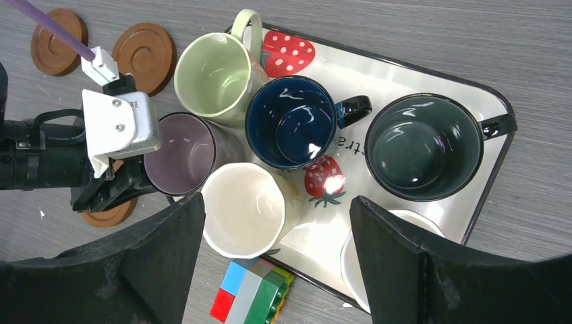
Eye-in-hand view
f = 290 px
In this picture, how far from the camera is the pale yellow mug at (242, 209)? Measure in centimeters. ~29 cm
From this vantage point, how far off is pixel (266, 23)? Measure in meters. ~0.38 m
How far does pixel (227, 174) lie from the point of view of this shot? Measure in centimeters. ~26 cm
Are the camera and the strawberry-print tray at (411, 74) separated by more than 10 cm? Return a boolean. True
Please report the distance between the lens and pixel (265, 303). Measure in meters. ~0.29 m
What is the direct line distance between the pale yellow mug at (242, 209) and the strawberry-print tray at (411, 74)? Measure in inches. ~9 in
